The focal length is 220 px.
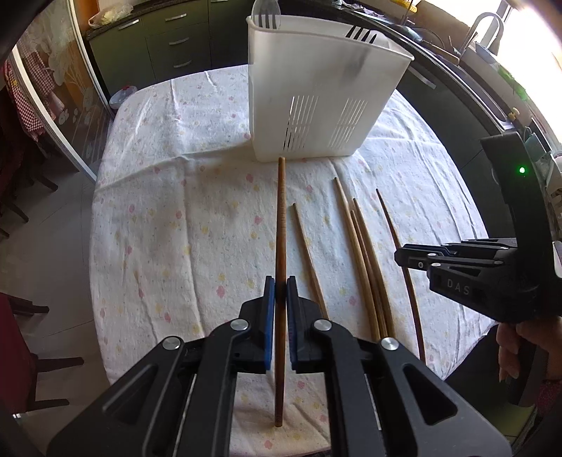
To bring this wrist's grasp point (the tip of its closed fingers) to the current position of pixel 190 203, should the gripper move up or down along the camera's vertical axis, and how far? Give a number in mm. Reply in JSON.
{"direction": "up", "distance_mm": 63}

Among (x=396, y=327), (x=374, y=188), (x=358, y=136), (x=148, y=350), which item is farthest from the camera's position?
(x=374, y=188)

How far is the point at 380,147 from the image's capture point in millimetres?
277

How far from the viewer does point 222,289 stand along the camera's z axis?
0.626 ft

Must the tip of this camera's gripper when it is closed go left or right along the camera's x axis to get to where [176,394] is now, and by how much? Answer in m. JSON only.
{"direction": "left", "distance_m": 0.033}

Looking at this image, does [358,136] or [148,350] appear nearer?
[148,350]

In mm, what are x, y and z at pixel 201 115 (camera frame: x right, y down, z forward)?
(-114, -168, 272)

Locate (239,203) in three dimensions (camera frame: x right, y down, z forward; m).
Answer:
(-0.042, -0.028, 0.224)

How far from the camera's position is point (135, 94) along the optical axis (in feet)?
0.96

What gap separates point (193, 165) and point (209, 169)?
0.02 meters

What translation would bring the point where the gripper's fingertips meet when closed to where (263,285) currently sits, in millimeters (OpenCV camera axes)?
(-14, 17, 65)

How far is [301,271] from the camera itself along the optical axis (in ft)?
0.67

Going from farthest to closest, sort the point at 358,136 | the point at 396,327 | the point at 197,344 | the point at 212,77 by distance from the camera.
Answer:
the point at 212,77, the point at 358,136, the point at 396,327, the point at 197,344

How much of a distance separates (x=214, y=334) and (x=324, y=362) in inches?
1.66

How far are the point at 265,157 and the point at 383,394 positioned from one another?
236mm

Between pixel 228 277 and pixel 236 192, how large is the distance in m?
0.09

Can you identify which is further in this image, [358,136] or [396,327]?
[358,136]

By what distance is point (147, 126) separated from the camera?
0.851ft

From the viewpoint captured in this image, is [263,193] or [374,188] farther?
[374,188]

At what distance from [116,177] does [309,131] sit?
0.815ft

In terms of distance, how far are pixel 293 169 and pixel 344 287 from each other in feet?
0.47

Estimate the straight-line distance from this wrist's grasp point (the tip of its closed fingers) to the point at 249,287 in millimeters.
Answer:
72

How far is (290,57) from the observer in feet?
0.39

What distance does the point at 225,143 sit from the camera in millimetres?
250

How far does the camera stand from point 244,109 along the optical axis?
0.926 feet

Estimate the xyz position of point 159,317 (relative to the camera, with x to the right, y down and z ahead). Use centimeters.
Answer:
(-11.4, 8.3, 17.2)

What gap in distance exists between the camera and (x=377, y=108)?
0.18 meters
